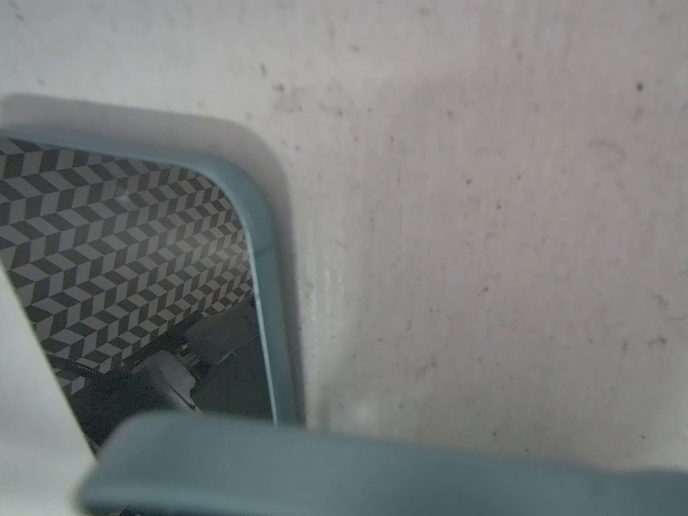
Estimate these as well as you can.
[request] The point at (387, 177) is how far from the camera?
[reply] 7.3cm
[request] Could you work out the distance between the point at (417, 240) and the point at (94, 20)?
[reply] 7.2cm
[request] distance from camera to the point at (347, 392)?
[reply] 9.8cm
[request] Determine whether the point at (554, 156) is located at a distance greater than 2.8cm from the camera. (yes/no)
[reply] Yes
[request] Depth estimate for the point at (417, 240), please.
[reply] 7.5cm
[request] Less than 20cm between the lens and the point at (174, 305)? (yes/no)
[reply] Yes
